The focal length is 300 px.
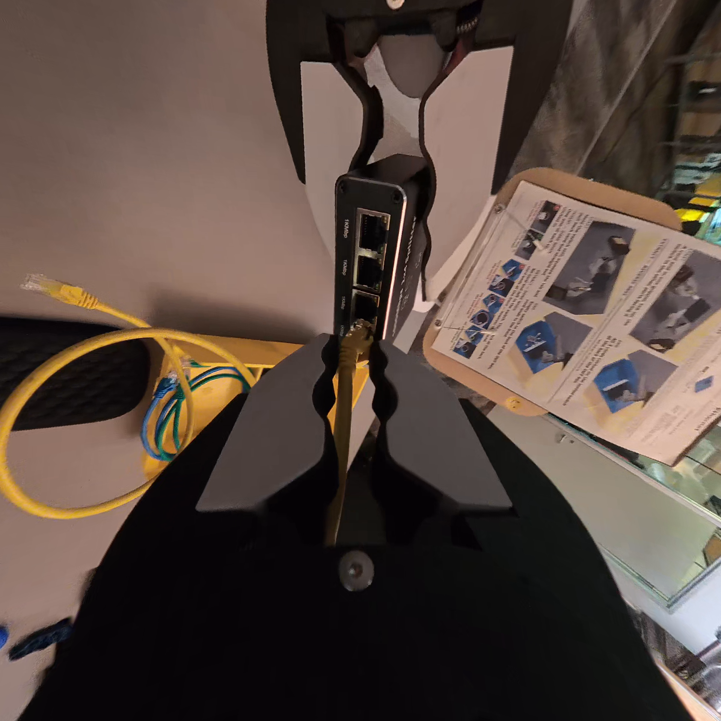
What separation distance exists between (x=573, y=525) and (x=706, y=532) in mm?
4731

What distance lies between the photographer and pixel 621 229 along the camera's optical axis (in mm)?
408

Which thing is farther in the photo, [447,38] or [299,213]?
[299,213]

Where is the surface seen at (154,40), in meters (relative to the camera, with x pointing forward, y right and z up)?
(0.256, -0.174, 0.271)

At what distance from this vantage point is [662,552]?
9.945ft

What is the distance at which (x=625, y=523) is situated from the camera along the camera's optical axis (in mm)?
3259

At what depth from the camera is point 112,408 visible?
370 millimetres

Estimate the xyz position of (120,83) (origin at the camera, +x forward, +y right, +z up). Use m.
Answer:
(0.257, -0.203, 0.235)

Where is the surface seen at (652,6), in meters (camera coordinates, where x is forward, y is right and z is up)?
(1.921, 1.851, 2.247)

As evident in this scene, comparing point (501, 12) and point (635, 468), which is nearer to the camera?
point (501, 12)

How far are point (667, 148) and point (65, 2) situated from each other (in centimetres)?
535.1

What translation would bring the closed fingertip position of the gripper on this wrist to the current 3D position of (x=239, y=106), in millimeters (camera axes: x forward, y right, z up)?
(168, -124, 256)

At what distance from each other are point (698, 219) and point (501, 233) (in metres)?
5.82

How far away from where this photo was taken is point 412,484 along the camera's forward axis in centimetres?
6.9

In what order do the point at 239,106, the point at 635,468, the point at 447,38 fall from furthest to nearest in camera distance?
1. the point at 635,468
2. the point at 239,106
3. the point at 447,38

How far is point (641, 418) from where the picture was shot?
1.466 ft

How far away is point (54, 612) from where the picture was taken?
52.5cm

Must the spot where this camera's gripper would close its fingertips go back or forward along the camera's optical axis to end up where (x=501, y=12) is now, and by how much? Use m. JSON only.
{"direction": "back", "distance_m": 0.057}

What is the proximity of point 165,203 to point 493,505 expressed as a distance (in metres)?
0.39

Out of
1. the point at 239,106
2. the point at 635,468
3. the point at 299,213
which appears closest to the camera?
the point at 239,106

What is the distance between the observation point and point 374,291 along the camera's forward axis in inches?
5.10

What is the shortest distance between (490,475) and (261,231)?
0.41 meters

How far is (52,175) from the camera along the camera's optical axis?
259mm

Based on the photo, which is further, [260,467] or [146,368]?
[146,368]

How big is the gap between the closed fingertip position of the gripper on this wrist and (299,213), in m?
0.34

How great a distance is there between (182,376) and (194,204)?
0.629ft

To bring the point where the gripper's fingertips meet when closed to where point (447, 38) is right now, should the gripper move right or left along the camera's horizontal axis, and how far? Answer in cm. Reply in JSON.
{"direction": "right", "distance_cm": 2.9}
